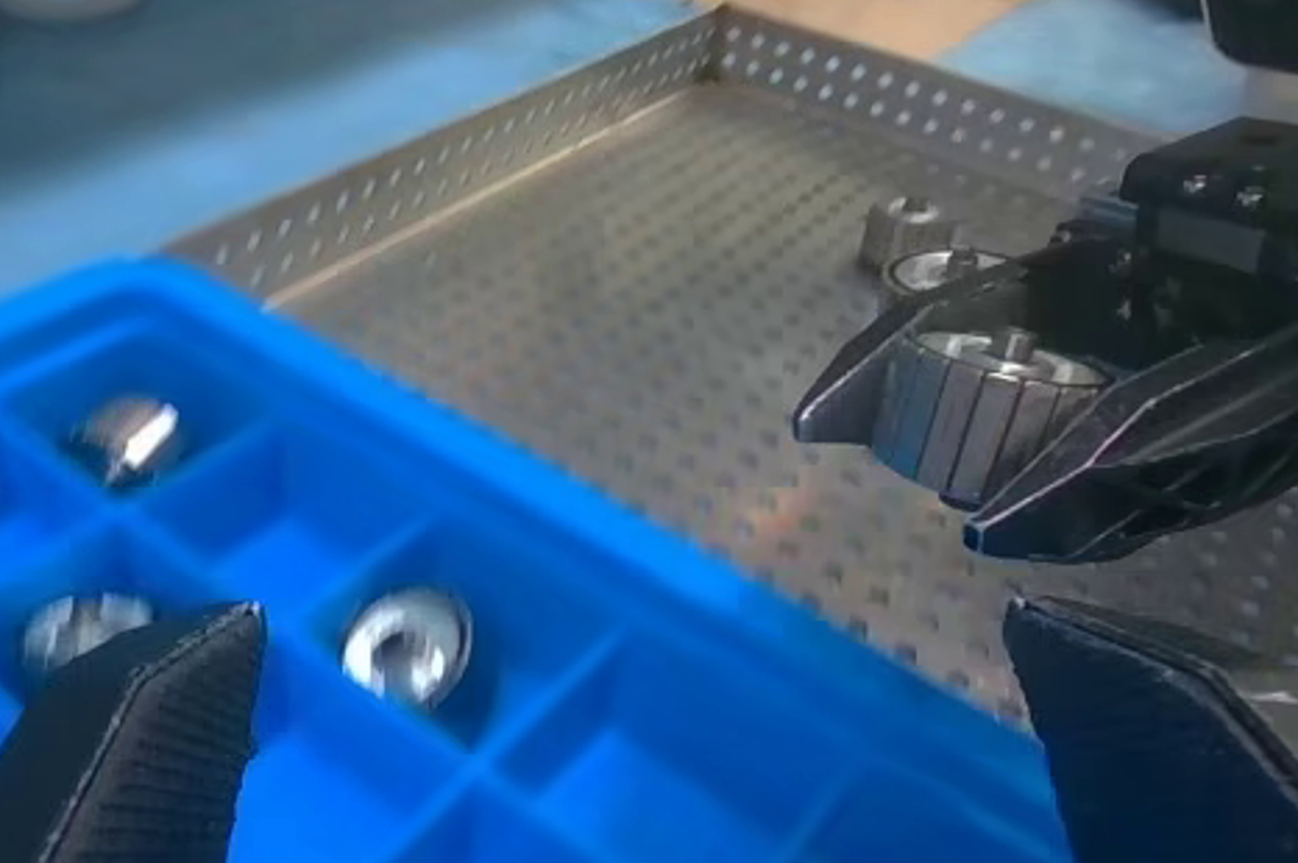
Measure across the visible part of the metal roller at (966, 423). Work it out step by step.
Real span ~ 3.0 cm
Edges: (930, 488), (1019, 330)
Span in the image = sqrt((1019 - 930)**2 + (488 - 330)**2) = 181 px
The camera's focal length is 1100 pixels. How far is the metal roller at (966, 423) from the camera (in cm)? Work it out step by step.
Depth = focal length * real span / span in the image = 1100 * 3.0 / 181 = 18.2 cm
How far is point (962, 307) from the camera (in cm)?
20.6
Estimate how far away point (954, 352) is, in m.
0.175
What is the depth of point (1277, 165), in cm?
18.8
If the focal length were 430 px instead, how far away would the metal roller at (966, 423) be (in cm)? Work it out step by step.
Depth = focal length * real span / span in the image = 430 * 3.0 / 181 = 7.1 cm
